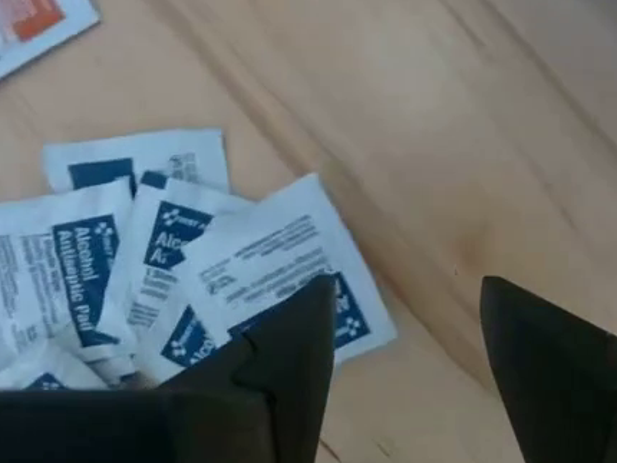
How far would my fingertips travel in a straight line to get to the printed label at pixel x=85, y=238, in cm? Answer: 9.4 centimeters
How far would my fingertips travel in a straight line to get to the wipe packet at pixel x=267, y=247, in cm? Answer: 4.4 centimeters
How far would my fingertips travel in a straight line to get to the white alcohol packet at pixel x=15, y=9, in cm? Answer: 13.8 centimeters
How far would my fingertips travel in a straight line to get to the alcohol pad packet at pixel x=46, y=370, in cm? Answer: 10.5 centimeters
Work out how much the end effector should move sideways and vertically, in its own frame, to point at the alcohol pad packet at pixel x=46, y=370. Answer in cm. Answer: left: 10.0 centimeters and down: 3.1 centimeters
